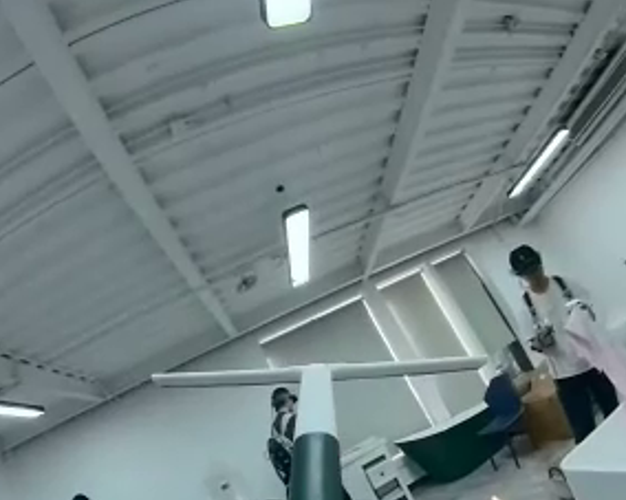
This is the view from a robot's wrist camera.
Seen from the camera, the point at <300, 342> lies further off than the point at <461, 133> by about 1.15m.
Between the point at <461, 133> and the point at <281, 67>, the distance is 1.99m.
In the real scene, the point at <258, 364> and the point at <300, 342> are separated by 0.61m, point to point.
In this image, the depth of the point at <281, 67> is roughly 1.78m.
The distance from the camera to the point at <54, 459> is 3.11m.
The direct distance between the point at <384, 390> and the point at <54, 459> works out to 4.49m.
